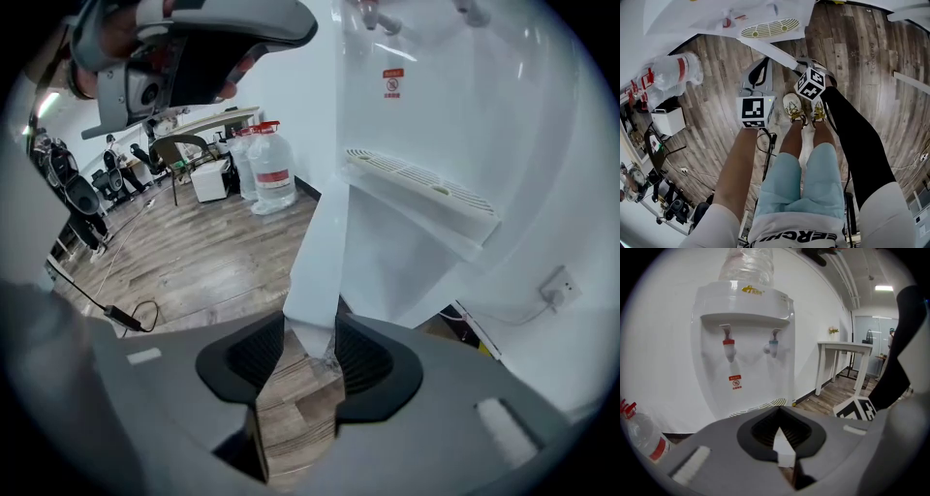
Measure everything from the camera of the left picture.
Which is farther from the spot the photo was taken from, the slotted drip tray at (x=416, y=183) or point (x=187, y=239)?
Point (x=187, y=239) sits farther back.
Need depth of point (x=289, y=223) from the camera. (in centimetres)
I'd say 83.8 cm.
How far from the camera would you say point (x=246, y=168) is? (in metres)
Close to 0.921 m.
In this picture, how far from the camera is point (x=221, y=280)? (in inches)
Point (x=221, y=280) sits about 22.5 in away.
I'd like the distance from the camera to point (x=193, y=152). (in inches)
It's about 45.0 in away.
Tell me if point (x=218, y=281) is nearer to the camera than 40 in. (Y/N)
Y
